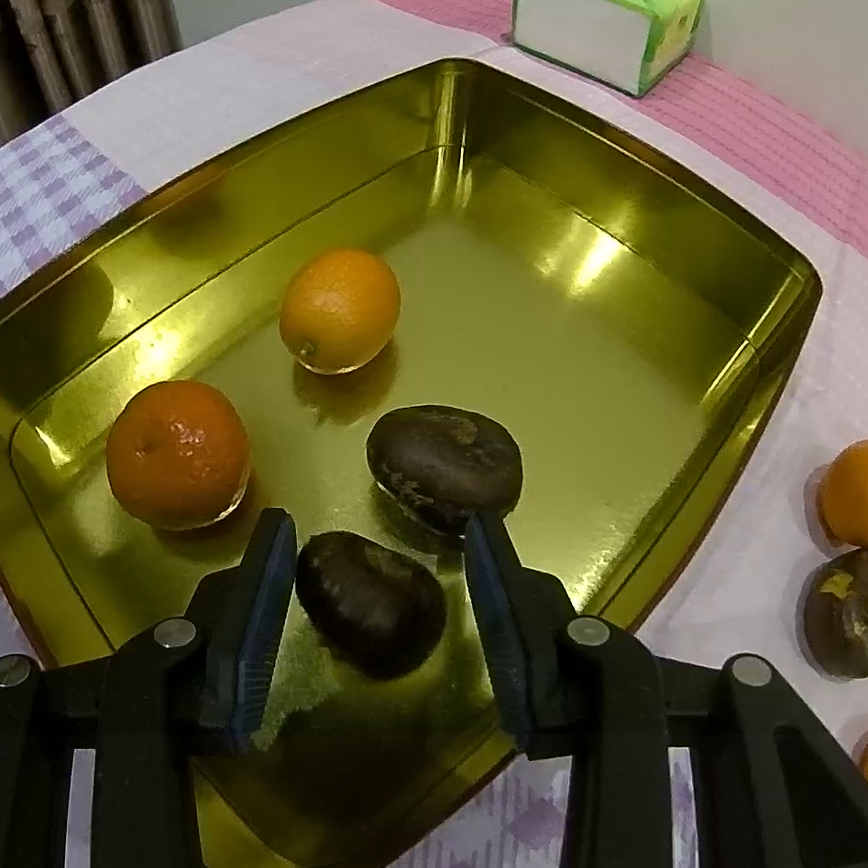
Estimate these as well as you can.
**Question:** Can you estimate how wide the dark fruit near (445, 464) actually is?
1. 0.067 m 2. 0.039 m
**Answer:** 2

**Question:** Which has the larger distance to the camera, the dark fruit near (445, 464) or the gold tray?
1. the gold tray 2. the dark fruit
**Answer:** 1

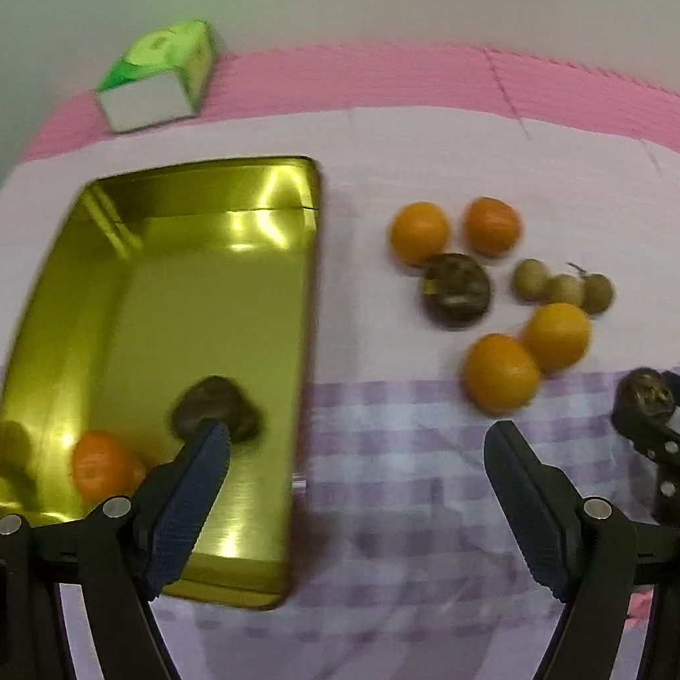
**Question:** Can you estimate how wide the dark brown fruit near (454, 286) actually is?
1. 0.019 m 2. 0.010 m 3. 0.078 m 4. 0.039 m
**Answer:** 4

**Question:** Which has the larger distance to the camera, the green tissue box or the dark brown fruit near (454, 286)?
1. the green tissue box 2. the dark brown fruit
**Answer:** 1

